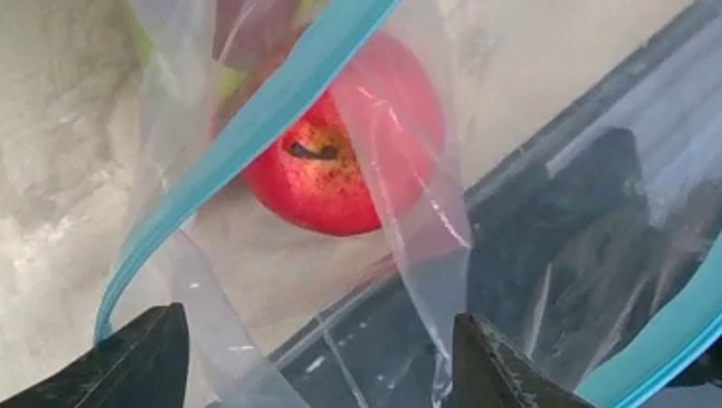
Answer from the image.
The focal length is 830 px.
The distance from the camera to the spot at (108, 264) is 30 centimeters.
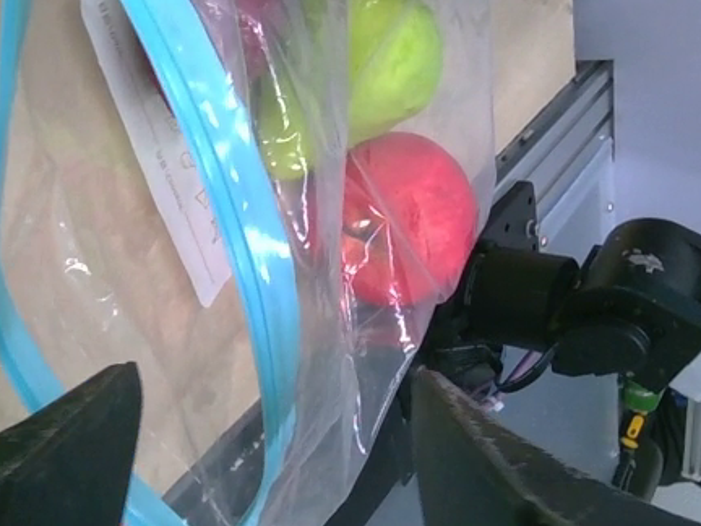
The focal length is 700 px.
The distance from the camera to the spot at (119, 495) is 13 centimeters.
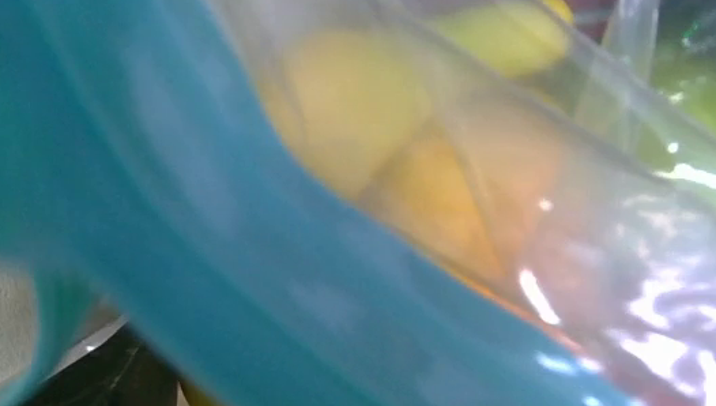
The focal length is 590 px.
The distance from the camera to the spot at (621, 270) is 19 centimeters.
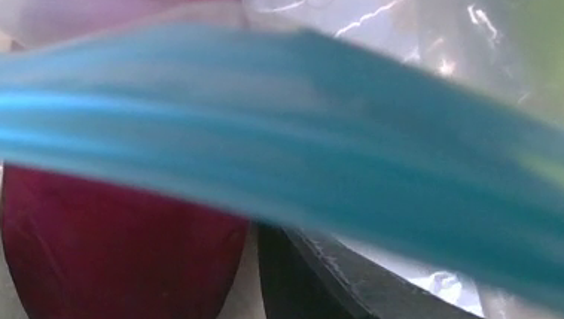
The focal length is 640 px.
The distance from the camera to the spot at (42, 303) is 12 centimeters.
